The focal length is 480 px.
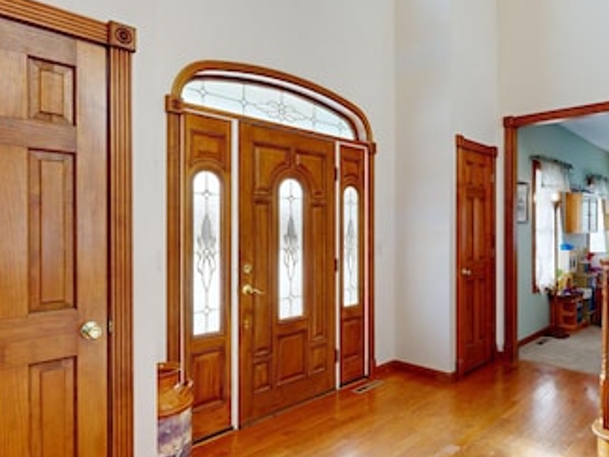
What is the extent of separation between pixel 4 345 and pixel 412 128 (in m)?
3.63

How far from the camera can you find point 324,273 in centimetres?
400

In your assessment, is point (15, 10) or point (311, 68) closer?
point (15, 10)

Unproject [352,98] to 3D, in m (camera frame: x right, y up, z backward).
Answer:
(0.46, 1.14, -4.23)

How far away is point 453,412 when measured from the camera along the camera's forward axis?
3.49 meters

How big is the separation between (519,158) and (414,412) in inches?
129

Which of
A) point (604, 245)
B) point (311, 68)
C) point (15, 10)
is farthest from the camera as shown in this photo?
point (604, 245)

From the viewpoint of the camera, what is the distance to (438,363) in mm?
4302

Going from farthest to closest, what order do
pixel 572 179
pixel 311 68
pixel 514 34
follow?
pixel 572 179
pixel 514 34
pixel 311 68

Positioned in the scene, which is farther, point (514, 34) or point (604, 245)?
point (604, 245)

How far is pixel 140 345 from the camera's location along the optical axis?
7.25 feet

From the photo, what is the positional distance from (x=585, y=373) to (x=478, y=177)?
6.93 ft

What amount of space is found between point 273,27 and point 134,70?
5.61ft

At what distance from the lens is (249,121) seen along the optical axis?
3.46 m

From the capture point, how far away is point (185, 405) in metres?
2.64

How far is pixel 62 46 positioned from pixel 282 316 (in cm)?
233

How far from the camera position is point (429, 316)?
4394 mm

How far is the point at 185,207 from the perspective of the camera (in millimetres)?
3127

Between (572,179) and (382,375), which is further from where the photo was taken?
(572,179)

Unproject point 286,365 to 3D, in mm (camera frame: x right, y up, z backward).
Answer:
(-101, -1044, -3728)

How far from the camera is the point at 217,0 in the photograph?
10.8 feet

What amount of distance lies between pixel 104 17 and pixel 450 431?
307cm

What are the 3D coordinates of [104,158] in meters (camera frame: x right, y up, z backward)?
(-0.78, 0.28, -2.10)
